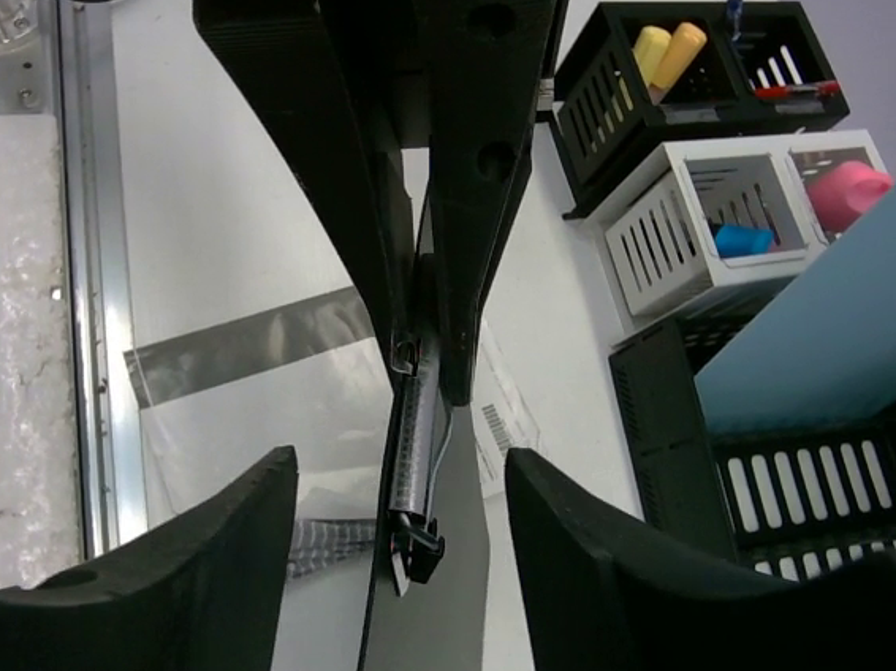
> If a right-to-left scan line sweeps across the photo, does it pass the gripper before or after the grey strip at x=208, y=358?
Before
> To fix the centring error on the grey strip at x=208, y=358, should the camera be rotated left or right?
Left
